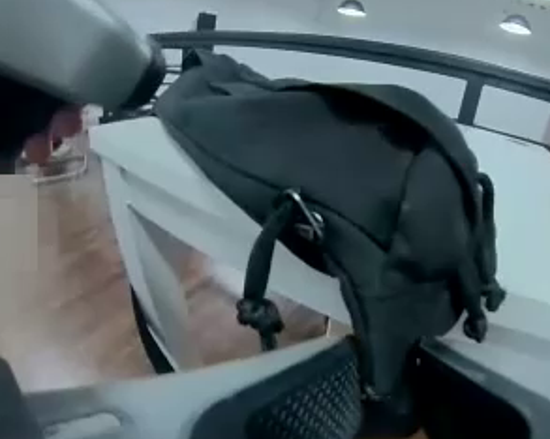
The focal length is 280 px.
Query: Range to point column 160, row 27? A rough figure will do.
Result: about 373cm
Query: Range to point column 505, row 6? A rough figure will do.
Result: about 336cm
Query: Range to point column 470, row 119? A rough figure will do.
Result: about 78cm
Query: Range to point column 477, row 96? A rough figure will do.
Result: about 73cm
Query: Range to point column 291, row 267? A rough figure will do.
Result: about 18cm
